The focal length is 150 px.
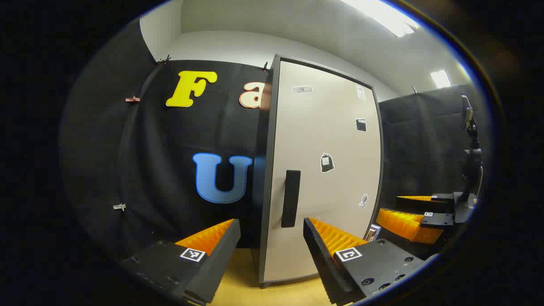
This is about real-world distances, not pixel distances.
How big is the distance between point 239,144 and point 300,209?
1.851 ft

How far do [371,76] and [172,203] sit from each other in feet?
7.62

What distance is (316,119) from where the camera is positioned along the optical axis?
347 mm

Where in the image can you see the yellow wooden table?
[272,294]

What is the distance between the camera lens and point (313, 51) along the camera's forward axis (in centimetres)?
108.6

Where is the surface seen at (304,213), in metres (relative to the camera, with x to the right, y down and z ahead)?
(0.081, 0.172, 0.325)

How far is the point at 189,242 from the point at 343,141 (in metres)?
0.40

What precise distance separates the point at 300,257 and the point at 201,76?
3.760 feet

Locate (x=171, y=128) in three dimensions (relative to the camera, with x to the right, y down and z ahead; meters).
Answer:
(-0.564, -0.156, 0.659)

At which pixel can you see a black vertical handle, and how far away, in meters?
(291, 198), 0.287 meters

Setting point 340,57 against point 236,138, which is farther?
point 340,57

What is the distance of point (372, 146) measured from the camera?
1.242ft

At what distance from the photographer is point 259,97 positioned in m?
0.87

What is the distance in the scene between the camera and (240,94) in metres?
0.83

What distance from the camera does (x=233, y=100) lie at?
80.6cm

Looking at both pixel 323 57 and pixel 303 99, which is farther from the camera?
pixel 323 57

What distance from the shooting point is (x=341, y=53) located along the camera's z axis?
103.9 centimetres

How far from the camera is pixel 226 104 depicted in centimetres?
78.6

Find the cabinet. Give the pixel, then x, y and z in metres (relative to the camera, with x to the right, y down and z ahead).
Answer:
[325, 168], at (0.135, 0.043, 0.343)

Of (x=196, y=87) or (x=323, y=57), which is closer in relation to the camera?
(x=196, y=87)
